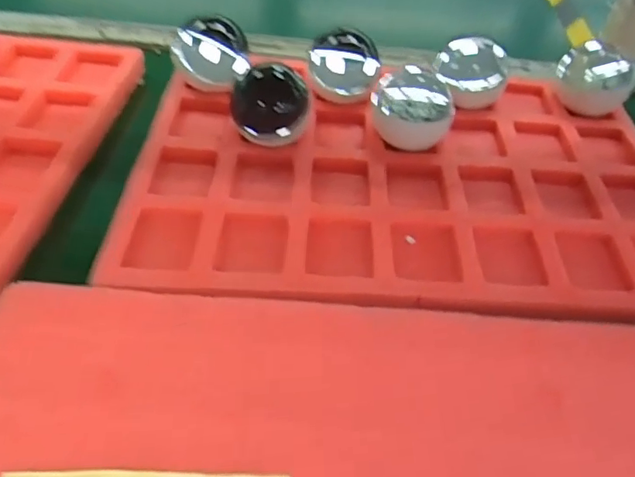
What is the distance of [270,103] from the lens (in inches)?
19.02

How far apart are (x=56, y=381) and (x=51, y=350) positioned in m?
0.020

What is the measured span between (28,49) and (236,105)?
28.0cm

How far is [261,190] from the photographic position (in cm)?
46.1

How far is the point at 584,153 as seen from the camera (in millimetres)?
514

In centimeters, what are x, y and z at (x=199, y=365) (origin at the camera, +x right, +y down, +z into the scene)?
(-7.7, 8.3, 34.8)

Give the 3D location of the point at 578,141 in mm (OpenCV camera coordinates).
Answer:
(273, -101, 530)

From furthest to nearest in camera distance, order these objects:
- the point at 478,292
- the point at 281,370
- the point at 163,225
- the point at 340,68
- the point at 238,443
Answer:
the point at 340,68, the point at 163,225, the point at 478,292, the point at 281,370, the point at 238,443

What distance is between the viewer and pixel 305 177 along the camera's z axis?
47.2 centimetres

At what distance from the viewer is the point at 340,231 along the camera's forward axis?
0.433 m

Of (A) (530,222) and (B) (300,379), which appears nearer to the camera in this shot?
(B) (300,379)

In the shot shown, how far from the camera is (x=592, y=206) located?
1.520 ft

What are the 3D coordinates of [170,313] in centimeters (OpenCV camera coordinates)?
(-10.0, 5.2, 36.7)

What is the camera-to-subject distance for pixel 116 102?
1.774ft

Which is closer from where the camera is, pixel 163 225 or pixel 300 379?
pixel 300 379

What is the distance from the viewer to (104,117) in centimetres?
51.9

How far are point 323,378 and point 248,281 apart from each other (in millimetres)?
92

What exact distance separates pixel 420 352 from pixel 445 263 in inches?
3.26

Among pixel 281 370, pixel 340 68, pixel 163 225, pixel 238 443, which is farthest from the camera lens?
pixel 340 68

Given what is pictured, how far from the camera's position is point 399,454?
1.015ft

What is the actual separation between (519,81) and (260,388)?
0.482 m

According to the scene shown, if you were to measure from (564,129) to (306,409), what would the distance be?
0.414 m
